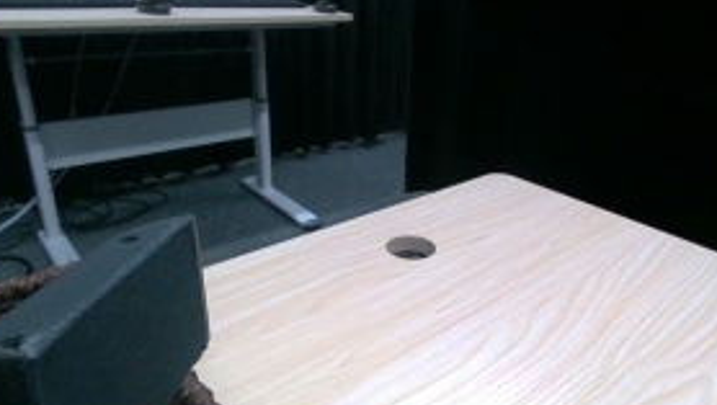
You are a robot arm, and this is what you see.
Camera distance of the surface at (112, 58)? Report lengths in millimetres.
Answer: The depth is 2067 mm.
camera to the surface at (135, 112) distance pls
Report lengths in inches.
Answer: That's 85.9 in.
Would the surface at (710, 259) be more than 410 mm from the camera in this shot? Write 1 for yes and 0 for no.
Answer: 1
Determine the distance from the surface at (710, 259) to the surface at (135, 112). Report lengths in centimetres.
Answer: Somewhere around 206.1 cm.
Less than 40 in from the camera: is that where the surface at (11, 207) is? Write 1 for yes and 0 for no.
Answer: 0
